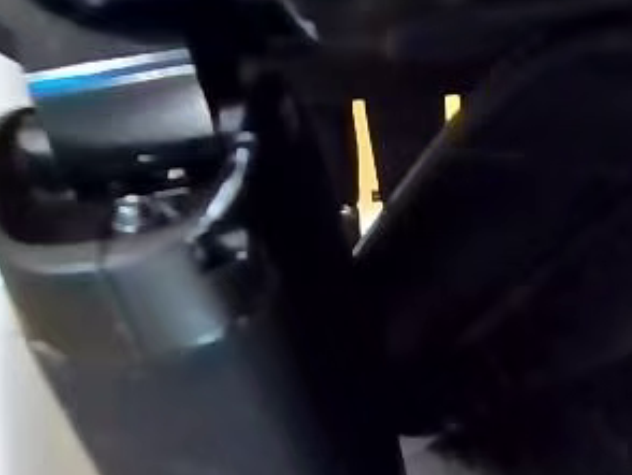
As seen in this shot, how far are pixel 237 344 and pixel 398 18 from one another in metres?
0.033

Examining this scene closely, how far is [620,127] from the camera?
6.3 cm

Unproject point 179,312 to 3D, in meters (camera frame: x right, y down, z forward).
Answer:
(-0.012, 0.007, 0.059)

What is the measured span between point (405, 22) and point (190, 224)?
26 millimetres

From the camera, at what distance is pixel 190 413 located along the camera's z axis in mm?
64

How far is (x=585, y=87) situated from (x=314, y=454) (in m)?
0.045

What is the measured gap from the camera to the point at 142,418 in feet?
0.212

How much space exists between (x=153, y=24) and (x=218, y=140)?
1.1cm

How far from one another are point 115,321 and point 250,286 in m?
0.012

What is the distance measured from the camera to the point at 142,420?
2.55 inches

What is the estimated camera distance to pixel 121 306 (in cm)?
5.9

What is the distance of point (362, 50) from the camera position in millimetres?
64

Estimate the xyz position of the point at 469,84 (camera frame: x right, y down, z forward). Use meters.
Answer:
(0.016, -0.016, 0.067)

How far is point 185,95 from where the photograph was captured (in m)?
0.061

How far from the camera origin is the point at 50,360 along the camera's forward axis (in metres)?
0.065

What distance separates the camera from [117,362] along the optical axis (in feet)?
0.204

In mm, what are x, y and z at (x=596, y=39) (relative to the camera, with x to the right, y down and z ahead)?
(27, -19, 60)
